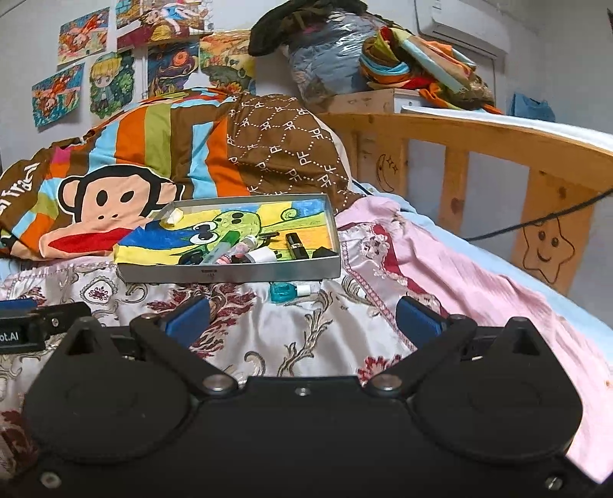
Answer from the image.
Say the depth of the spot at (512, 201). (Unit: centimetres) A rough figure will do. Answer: 36 cm
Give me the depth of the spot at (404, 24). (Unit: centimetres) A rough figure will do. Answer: 127 cm
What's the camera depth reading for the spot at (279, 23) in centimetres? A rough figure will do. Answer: 95 cm
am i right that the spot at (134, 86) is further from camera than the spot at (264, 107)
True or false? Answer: True
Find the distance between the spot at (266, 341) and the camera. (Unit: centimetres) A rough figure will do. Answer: 28 cm
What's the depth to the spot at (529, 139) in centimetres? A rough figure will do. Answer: 30 cm
